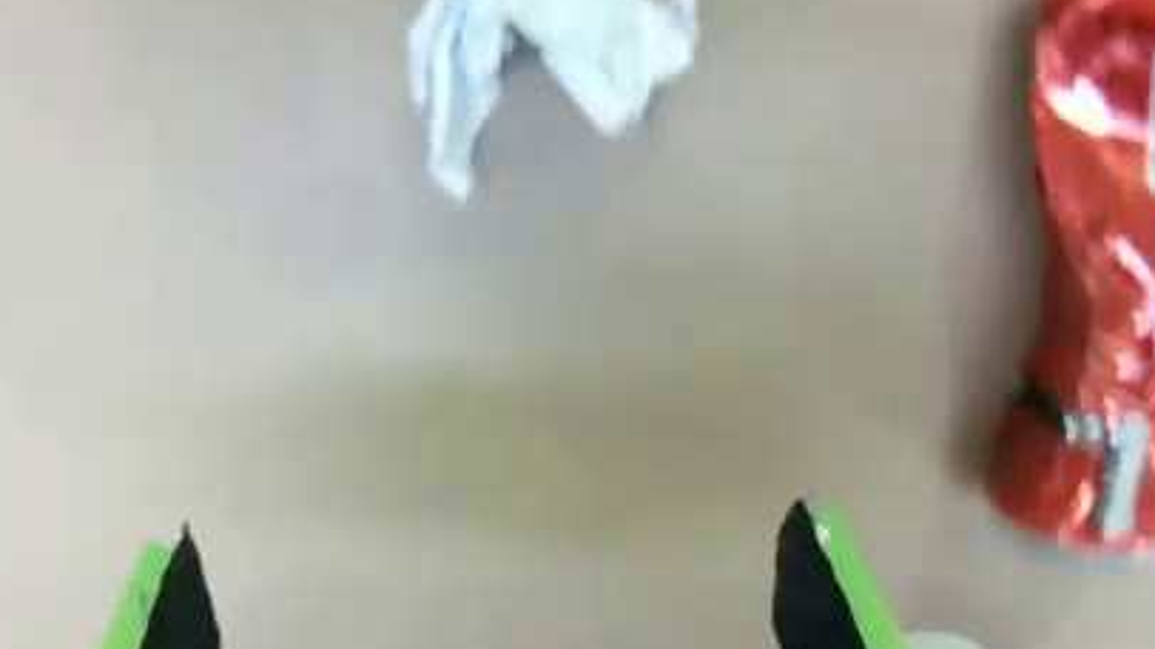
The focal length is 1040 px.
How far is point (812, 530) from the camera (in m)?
0.122
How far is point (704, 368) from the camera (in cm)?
22.5
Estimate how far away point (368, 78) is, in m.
0.222
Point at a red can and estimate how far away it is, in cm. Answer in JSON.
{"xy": [1113, 240], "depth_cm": 17.6}
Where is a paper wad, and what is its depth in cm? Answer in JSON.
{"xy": [547, 15], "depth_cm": 20.6}
